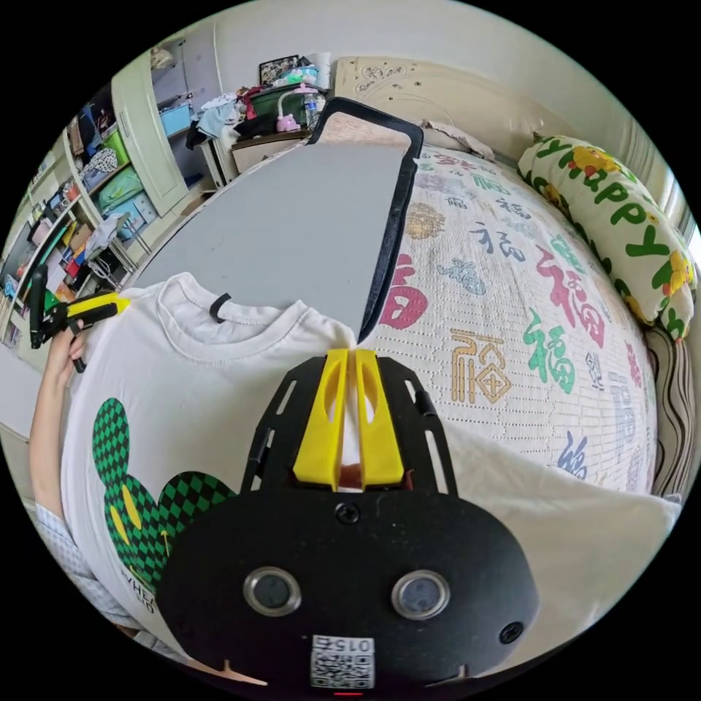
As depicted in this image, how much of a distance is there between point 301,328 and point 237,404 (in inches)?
3.47

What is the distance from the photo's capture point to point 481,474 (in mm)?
144

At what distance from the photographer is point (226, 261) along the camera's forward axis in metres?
0.247

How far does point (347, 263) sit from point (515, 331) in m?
0.223

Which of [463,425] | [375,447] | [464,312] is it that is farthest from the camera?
[464,312]

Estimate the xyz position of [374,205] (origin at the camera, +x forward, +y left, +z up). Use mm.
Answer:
(308, -40, 265)

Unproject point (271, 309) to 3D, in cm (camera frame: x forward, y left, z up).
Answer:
(19.5, 8.1, 4.6)

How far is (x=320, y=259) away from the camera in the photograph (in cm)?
24.2

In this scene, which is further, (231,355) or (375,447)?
(231,355)

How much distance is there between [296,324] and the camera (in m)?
0.183

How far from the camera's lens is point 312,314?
184 millimetres

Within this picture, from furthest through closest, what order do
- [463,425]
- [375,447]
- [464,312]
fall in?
[464,312] > [463,425] > [375,447]

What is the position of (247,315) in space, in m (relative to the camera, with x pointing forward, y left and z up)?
(0.193, 0.107, 0.042)

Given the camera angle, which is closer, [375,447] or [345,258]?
[375,447]

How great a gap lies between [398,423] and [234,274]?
0.267 m

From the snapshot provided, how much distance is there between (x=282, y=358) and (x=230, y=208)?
409 millimetres

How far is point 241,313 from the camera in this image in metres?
0.194

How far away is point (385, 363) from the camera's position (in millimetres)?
108

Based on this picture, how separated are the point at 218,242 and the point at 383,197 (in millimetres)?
310

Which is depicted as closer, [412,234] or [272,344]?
[272,344]

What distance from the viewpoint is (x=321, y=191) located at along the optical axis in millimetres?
337

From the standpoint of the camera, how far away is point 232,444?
5.68 inches

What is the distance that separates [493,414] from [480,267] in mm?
211
